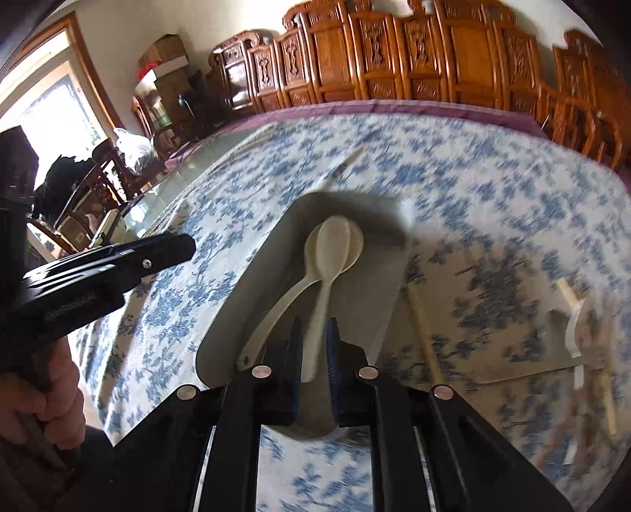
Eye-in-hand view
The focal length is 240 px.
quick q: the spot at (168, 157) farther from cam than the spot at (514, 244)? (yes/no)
yes
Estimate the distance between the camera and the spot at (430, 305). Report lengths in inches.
7.6 in
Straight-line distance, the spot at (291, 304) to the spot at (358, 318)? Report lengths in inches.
2.6 in
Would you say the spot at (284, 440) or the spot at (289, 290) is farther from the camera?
the spot at (289, 290)
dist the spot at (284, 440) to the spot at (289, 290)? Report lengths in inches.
5.6 in
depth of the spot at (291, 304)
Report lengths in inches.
9.0 in
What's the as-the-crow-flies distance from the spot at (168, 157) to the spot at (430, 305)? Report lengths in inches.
68.1 in
